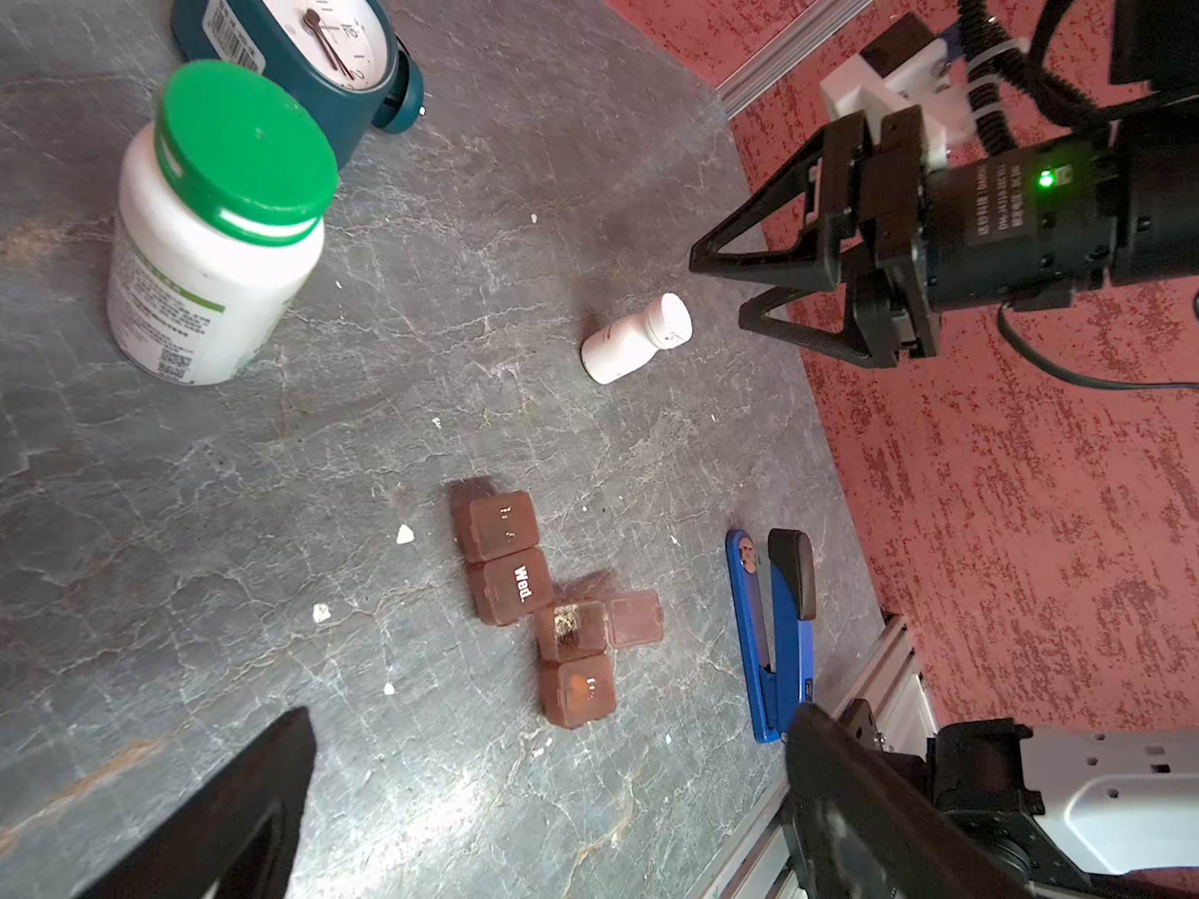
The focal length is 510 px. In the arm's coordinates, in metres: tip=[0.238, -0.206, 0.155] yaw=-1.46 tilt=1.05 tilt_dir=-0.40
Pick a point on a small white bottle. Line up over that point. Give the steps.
Small white bottle: pixel (617, 347)
Spot straight below the gripper: (298, 704)
Gap right in the image ≈ 0.160 m
Gap up in the image ≈ 0.200 m
Image right, in the arm's axes = (cos(yaw), sin(yaw)) = (cos(-1.46), sin(-1.46)) = (0.111, -0.994)
Image up, in the arm's axes = (-sin(yaw), cos(yaw)) = (0.994, 0.111)
Move = gap right × image right + gap up × image up = 0.160 × (0.111, -0.994) + 0.200 × (0.994, 0.111) = (0.217, -0.137) m
Goal = tip + move = (0.238, -0.206) + (0.217, -0.137) = (0.455, -0.343) m
Distance to move = √(0.217² + (-0.137)²) = 0.257 m
Already lined up (within 0.02 m)? 0.257 ≥ 0.02, so no
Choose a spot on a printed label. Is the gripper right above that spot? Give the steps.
Printed label: pixel (228, 35)
Spot straight below the gripper: (298, 704)
Gap right in the image ≈ -0.081 m
Gap up in the image ≈ 0.236 m
Image right, in the arm's axes = (cos(yaw), sin(yaw)) = (cos(-1.46), sin(-1.46)) = (0.111, -0.994)
Image up, in the arm's axes = (-sin(yaw), cos(yaw)) = (0.994, 0.111)
Move = gap right × image right + gap up × image up = -0.081 × (0.111, -0.994) + 0.236 × (0.994, 0.111) = (0.226, 0.107) m
Goal = tip + move = (0.238, -0.206) + (0.226, 0.107) = (0.464, -0.099) m
Distance to move = √(0.226² + 0.107²) = 0.250 m
Lined up (within 0.02 m)? 0.250 ≥ 0.02, so no
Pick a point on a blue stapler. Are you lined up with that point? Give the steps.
Blue stapler: pixel (777, 685)
Spot straight below the gripper: (298, 704)
Gap right in the image ≈ 0.339 m
Gap up in the image ≈ 0.000 m
Image right, in the arm's axes = (cos(yaw), sin(yaw)) = (cos(-1.46), sin(-1.46)) = (0.111, -0.994)
Image up, in the arm's axes = (-sin(yaw), cos(yaw)) = (0.994, 0.111)
Move = gap right × image right + gap up × image up = 0.339 × (0.111, -0.994) + 0.000 × (0.994, 0.111) = (0.038, -0.337) m
Goal = tip + move = (0.238, -0.206) + (0.038, -0.337) = (0.276, -0.543) m
Distance to move = √(0.038² + (-0.337)²) = 0.339 m
Lined up (within 0.02 m)? 0.339 ≥ 0.02, so no
